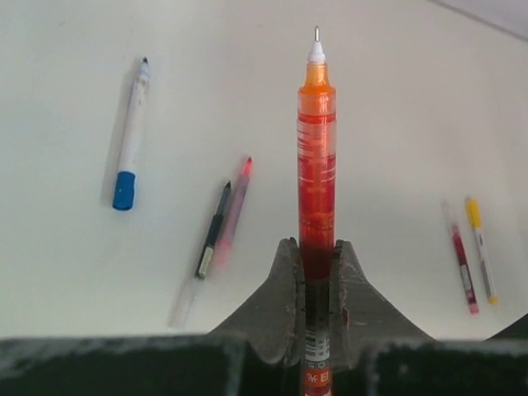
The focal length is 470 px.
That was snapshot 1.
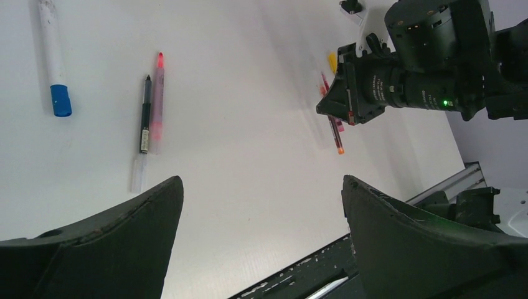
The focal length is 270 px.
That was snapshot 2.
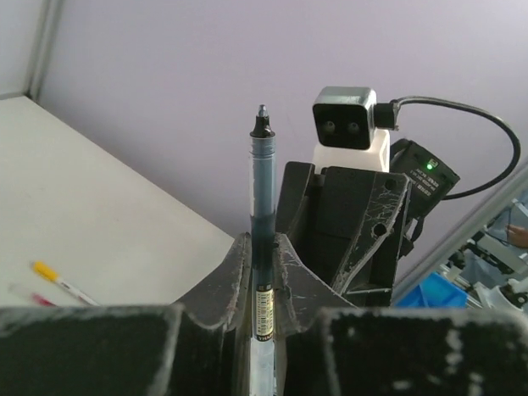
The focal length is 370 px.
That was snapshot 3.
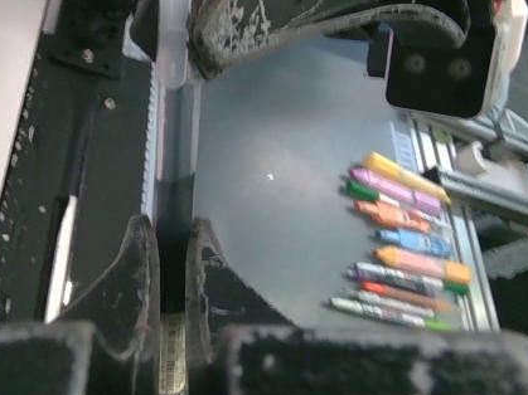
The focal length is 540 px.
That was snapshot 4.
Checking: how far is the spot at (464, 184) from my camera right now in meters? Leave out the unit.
0.749
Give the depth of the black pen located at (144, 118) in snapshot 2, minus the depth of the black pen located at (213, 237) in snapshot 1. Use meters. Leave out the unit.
-0.119
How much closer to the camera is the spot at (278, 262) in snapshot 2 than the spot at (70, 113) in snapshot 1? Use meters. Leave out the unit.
0.072
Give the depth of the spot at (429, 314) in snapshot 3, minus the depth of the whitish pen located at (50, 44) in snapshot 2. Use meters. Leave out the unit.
-0.260
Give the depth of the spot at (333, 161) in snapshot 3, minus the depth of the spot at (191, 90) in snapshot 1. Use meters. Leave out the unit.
-0.232
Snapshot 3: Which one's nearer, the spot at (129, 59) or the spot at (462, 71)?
spot at (462, 71)
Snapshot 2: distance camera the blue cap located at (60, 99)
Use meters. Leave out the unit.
0.285
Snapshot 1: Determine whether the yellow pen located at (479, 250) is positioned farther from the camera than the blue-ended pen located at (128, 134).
Yes.
